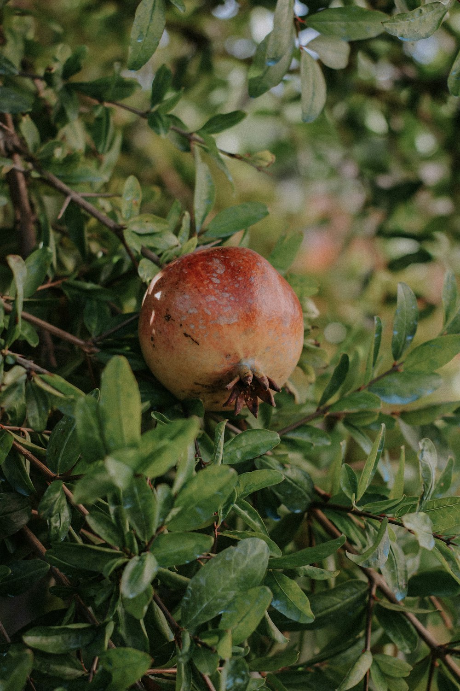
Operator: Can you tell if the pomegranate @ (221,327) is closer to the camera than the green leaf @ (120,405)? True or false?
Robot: False
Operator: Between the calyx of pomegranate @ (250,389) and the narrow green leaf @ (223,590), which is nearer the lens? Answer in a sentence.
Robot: The narrow green leaf is closer.
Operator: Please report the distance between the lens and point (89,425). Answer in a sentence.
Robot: The depth is 30.2 centimetres.
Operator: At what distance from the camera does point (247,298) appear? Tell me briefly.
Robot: Around 37.5 centimetres.
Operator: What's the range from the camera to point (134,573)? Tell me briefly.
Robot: Maybe 29.7 centimetres.
